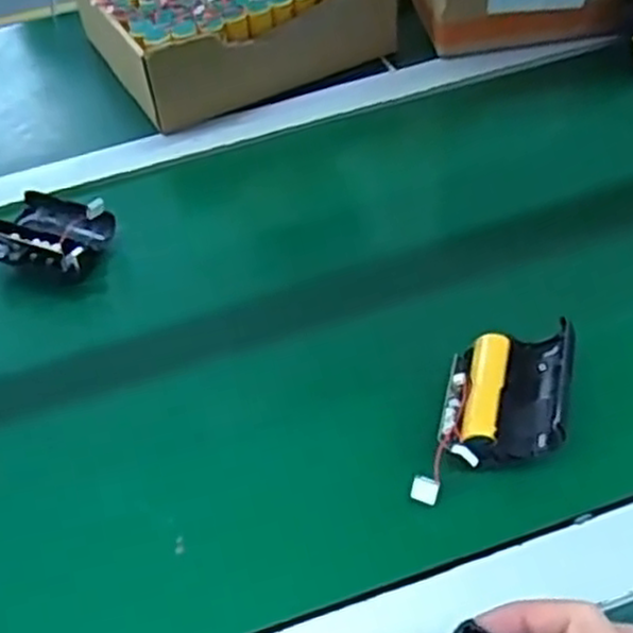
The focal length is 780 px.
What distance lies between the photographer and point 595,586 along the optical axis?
368mm

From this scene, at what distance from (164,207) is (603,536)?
0.465 metres

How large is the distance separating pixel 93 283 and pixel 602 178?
622 millimetres

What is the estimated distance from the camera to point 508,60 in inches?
27.78

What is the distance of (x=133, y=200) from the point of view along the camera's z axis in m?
0.655

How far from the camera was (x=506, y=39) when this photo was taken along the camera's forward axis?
705mm

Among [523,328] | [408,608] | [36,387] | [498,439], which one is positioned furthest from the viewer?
[523,328]

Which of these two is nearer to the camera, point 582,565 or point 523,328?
point 582,565

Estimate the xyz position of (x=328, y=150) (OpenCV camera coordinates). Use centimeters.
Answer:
(1.3, -17.8, 84.4)

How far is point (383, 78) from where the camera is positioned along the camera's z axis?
716 mm

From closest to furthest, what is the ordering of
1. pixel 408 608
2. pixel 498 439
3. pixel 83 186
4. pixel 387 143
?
pixel 408 608 < pixel 498 439 < pixel 83 186 < pixel 387 143

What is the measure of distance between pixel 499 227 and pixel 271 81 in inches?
15.17

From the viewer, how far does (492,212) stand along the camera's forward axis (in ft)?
3.120

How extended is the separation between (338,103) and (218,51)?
0.113m

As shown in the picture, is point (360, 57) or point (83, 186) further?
point (360, 57)

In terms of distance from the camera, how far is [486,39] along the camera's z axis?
0.706 m

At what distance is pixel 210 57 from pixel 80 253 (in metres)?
0.218

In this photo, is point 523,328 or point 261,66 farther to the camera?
point 523,328

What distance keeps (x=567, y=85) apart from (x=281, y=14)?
27.3 centimetres

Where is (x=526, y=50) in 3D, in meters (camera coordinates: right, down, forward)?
(0.184, -0.234, 0.706)

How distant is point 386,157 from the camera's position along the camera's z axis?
0.882 m

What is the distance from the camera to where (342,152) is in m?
0.853

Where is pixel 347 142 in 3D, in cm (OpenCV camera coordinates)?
(3.3, -18.8, 85.3)
